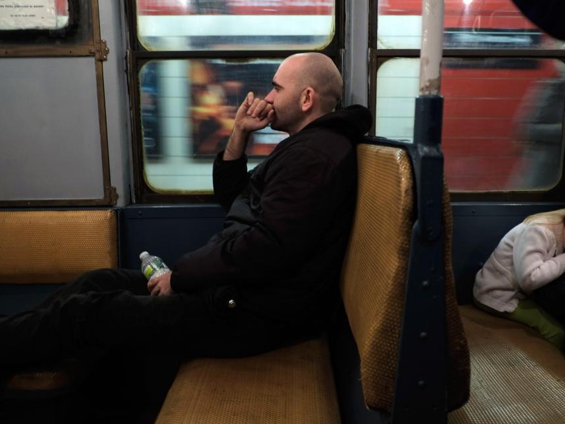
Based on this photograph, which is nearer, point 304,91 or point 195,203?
point 304,91

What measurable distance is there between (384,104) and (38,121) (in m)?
1.74

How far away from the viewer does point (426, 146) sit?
105 cm

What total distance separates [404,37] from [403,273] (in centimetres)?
171

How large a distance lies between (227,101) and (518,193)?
62.9 inches

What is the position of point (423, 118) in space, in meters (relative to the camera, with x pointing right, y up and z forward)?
(0.30, 0.20, 1.04)

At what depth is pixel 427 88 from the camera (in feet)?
3.39

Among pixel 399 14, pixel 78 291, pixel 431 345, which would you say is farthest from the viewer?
pixel 399 14

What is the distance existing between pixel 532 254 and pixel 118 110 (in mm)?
2015

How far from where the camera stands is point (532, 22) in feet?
3.85

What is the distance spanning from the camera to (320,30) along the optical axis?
2450mm

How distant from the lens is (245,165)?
2362 mm

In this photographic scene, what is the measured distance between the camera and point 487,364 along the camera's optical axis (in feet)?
5.66

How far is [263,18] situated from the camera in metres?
2.44

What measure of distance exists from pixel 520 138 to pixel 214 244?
5.77 ft

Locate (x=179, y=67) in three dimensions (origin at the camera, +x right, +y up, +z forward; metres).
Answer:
(-0.52, 0.73, 2.48)

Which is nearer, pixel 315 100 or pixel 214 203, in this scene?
pixel 315 100

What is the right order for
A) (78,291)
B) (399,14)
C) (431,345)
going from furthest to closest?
(399,14) → (78,291) → (431,345)

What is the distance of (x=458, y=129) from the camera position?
2.53 m

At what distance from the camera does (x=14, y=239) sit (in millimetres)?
2451

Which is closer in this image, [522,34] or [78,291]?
[78,291]

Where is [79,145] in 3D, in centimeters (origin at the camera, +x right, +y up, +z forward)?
(-102, 34, 248)

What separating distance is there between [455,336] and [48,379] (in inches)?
53.9
